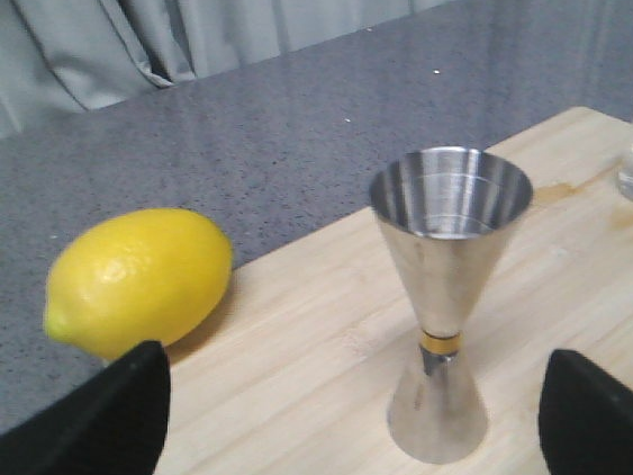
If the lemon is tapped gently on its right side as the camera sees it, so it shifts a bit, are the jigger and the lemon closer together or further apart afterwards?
Further apart.
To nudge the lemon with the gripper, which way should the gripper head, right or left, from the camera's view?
Left.
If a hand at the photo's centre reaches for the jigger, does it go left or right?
Right.
